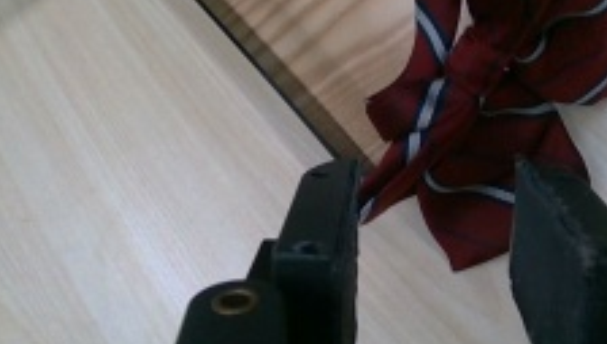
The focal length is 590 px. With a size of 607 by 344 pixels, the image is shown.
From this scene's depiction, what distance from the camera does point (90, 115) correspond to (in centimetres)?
29.2

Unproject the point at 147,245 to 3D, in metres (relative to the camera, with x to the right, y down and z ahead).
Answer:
(-0.066, 0.032, 0.266)

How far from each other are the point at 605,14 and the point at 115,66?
8.67 inches

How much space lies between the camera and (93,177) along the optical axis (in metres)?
0.283

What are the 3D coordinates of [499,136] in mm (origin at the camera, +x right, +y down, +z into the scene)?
(67, -12, 195)

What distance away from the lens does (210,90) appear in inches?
10.91

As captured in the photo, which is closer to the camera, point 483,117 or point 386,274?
point 483,117

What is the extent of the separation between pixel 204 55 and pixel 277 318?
0.756 feet

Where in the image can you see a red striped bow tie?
(510, 82)

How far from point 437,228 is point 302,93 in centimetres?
8.3

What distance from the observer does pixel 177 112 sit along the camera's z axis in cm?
27.9

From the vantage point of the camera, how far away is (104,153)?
28.5 centimetres

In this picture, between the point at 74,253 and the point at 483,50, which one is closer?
the point at 483,50

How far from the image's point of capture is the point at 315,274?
72 mm

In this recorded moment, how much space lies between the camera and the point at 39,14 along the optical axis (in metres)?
0.318

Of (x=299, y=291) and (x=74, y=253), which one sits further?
(x=74, y=253)

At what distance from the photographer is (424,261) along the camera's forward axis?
229mm

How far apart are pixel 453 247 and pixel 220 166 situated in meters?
0.108
